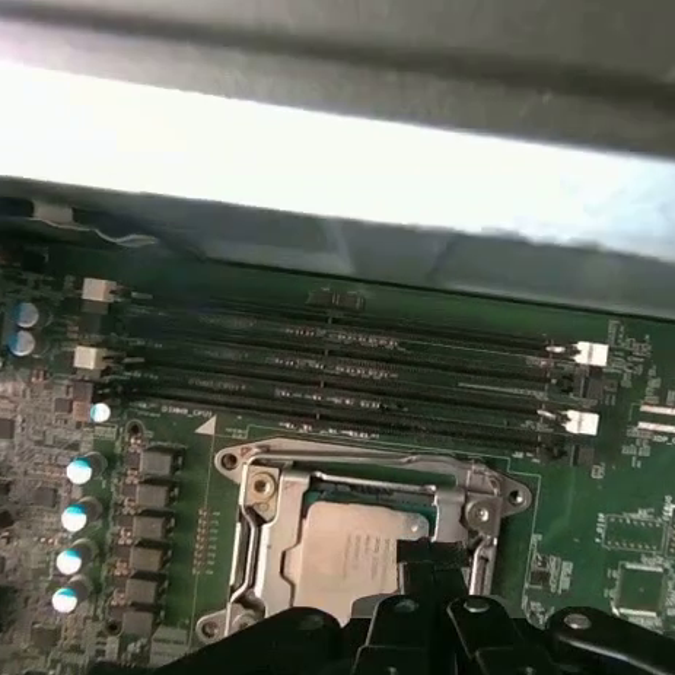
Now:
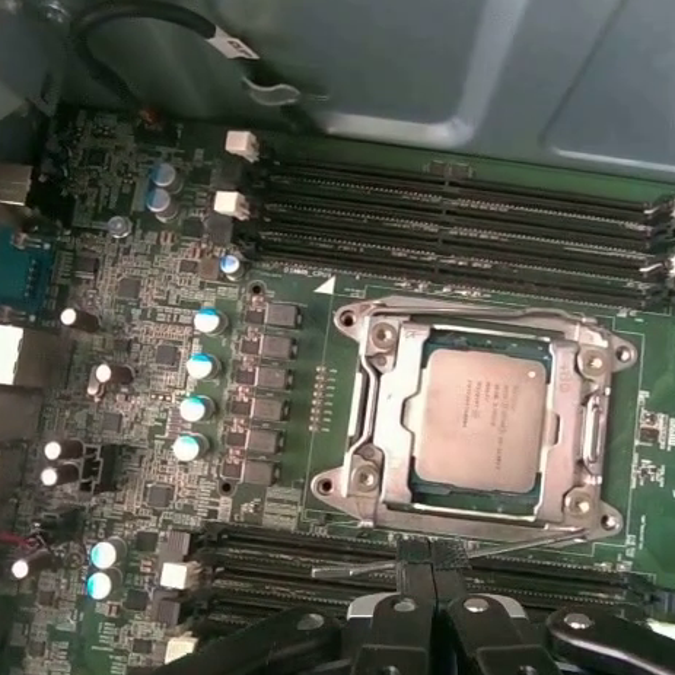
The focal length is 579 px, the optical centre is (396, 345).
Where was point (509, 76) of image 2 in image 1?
[365, 255]
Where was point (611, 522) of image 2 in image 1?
hidden
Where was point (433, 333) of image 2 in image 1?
[314, 482]
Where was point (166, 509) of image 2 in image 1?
[54, 649]
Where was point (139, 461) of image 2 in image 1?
[24, 602]
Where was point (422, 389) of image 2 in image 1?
[301, 541]
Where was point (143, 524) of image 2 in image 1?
[32, 663]
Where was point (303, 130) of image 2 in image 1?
[179, 256]
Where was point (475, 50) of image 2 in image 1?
[321, 236]
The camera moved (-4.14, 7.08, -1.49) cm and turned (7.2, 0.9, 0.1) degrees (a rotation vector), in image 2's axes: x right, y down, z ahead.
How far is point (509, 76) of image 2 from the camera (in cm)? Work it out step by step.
Match in image 1: (365, 255)
Lens distortion: small
Without the rotation = (365, 255) rotated by (-7.2, -0.9, -0.1) degrees = (356, 328)
Shift in y = 328 - 76 = 252 px
Pixels from centre = 328 - 345 = -17 px
Depth = (focal length * move down - pixels from centre * move ahead) / shift = (579 * 7.08 - (-17) * (-1.49)) / 252 = (4099.32 - 25.33) / 252 = 4073.99 / 252 = 16.2 cm
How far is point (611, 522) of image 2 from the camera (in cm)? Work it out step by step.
Match in image 1: hidden, so can't triangulate
Depth: about 19.4 cm
